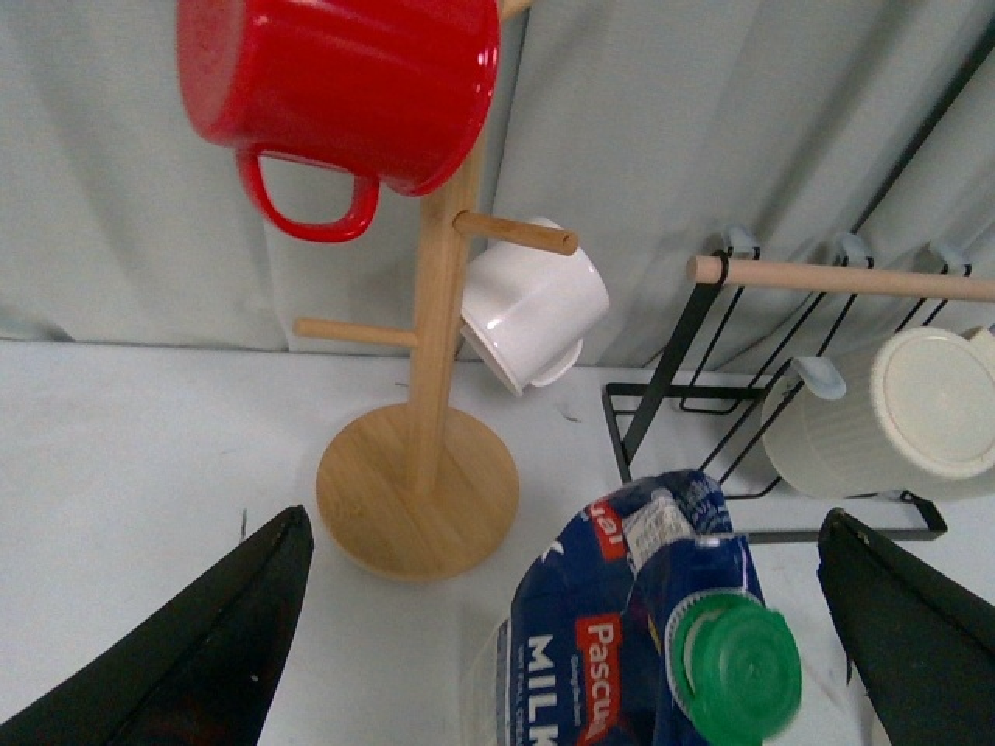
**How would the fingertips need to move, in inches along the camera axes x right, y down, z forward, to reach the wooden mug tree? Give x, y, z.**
(-2.2, 1.4, 10.4)

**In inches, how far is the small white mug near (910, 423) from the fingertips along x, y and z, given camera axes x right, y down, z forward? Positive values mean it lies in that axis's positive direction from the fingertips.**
(7.2, -0.1, 7.3)

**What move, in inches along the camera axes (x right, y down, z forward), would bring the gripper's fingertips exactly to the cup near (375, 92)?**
(-1.6, -3.8, 2.4)

